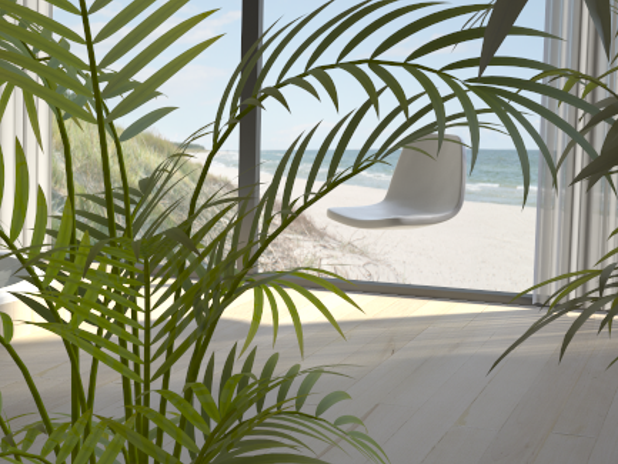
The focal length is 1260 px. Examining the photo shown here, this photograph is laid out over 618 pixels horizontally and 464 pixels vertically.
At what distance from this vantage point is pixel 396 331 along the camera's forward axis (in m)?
4.39

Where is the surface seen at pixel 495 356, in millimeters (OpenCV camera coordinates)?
(596, 395, 4050)

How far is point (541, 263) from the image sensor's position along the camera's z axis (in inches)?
191

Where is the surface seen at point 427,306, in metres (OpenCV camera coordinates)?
(0.46, 0.29, 4.91)

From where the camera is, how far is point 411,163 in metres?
4.78

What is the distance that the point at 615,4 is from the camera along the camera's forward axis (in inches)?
183

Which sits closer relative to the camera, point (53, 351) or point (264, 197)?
point (264, 197)

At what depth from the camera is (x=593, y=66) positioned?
4.67m

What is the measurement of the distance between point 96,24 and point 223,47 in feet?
5.06

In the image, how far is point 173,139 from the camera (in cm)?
1518

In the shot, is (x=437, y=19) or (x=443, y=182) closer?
(x=437, y=19)

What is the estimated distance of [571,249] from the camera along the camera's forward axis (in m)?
4.77

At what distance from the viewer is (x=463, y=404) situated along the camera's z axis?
11.3 feet

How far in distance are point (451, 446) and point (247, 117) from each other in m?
2.50

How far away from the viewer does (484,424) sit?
324cm

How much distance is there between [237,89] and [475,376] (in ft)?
8.53

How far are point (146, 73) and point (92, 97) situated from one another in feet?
45.7

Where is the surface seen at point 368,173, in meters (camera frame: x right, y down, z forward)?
(0.73, -0.72, 15.45)

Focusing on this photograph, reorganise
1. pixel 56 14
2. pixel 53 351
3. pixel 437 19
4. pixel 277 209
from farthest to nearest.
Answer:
1. pixel 277 209
2. pixel 56 14
3. pixel 53 351
4. pixel 437 19

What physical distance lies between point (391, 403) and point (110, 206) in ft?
7.33

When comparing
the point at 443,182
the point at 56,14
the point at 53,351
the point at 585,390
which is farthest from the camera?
the point at 56,14

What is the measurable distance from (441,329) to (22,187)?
132 inches

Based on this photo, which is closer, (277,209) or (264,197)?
(264,197)
